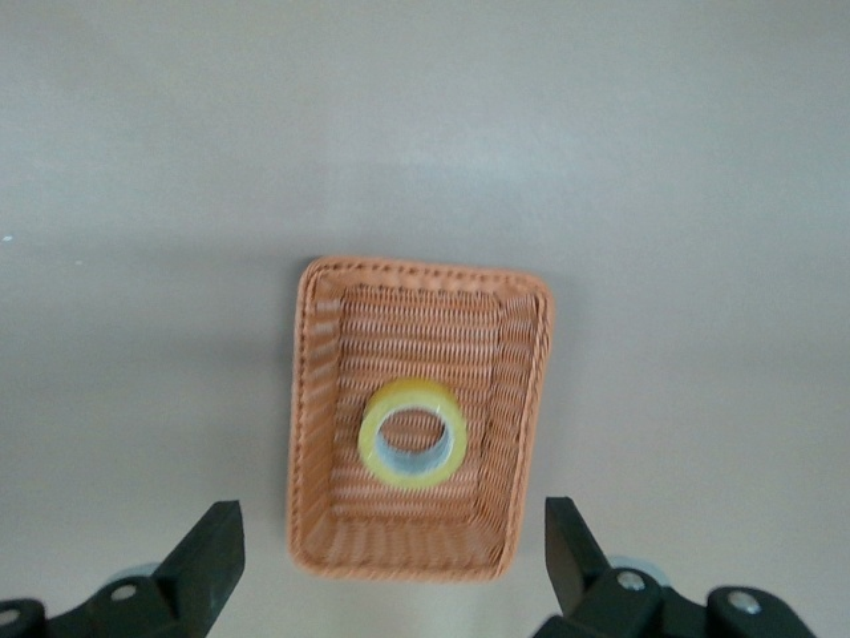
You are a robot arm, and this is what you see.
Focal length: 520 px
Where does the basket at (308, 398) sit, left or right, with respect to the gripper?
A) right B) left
B) left
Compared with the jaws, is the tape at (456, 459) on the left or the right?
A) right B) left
A) right
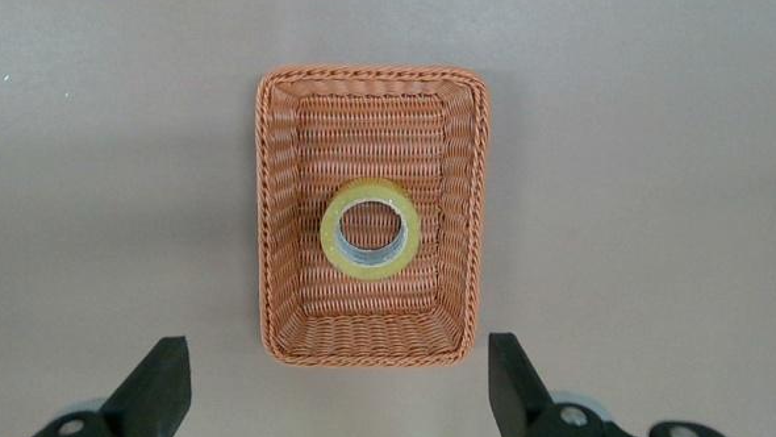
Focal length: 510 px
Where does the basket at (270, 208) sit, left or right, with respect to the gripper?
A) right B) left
B) left
